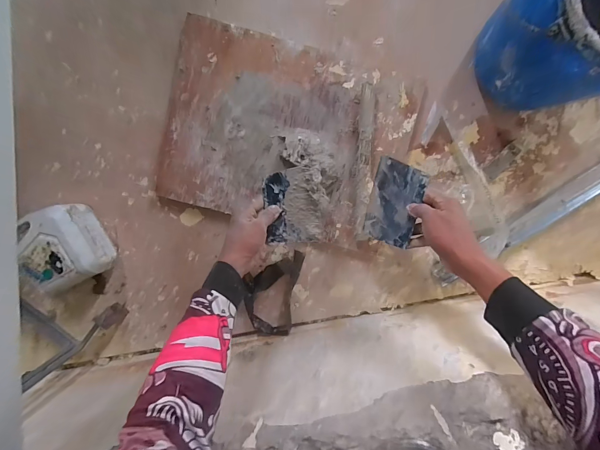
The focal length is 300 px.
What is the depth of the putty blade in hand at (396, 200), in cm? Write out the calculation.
Edge pixels: (406, 164), (383, 242)
Real span ~ 13.5 cm
Apparent span = sqrt((406 - 383)**2 + (242 - 164)**2) = 81 px
Distance = focal length * real span / apparent span = 300 * 13.5 / 81 = 50.0 cm
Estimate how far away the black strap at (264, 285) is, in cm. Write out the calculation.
Edge pixels: (295, 250), (278, 335)
Real span ~ 18.8 cm
Apparent span = sqrt((295 - 278)**2 + (335 - 250)**2) = 87 px
Distance = focal length * real span / apparent span = 300 * 18.8 / 87 = 64.8 cm
